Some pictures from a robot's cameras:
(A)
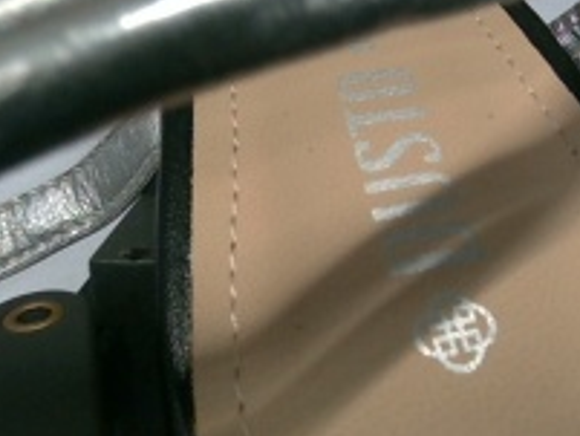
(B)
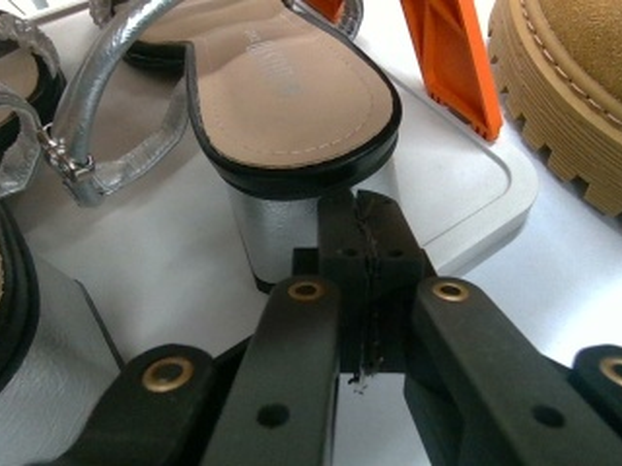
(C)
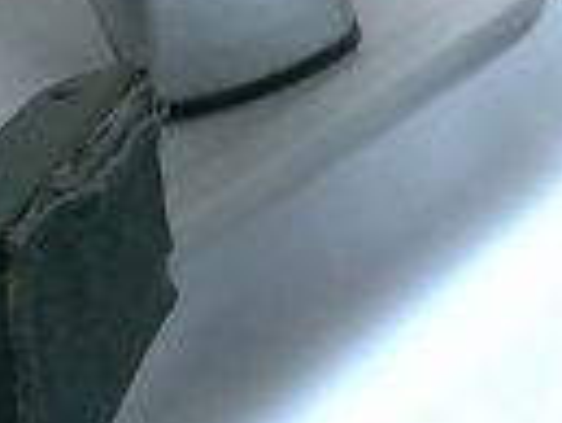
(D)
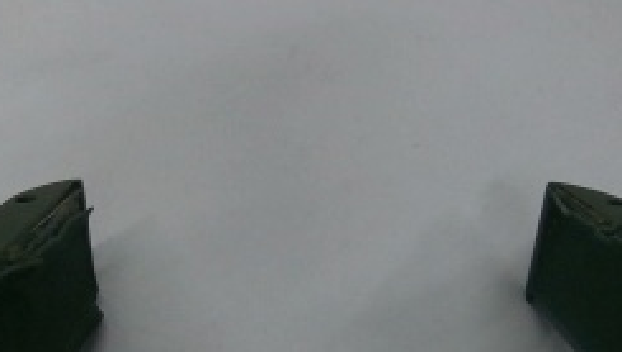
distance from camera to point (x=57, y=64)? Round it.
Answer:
5 inches
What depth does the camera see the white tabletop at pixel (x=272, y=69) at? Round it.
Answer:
5 inches
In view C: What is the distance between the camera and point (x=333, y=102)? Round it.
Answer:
8 inches
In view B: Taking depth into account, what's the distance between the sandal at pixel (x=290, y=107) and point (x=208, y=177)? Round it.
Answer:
3 inches
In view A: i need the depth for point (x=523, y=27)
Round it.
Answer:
3 inches
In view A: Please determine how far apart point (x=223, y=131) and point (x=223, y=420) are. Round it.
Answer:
1 inch
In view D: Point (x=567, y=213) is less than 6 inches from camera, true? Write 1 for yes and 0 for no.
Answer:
1
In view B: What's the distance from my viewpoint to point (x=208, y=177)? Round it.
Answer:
7 inches
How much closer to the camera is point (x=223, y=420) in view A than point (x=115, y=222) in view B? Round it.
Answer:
4 inches
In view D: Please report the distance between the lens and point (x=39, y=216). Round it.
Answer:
3 inches
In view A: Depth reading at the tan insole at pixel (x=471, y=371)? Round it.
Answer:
2 inches
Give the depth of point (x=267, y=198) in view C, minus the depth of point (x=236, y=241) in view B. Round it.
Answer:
2 inches
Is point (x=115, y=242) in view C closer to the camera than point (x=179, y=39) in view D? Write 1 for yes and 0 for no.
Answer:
1
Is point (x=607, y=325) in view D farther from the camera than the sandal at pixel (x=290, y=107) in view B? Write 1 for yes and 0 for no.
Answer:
0
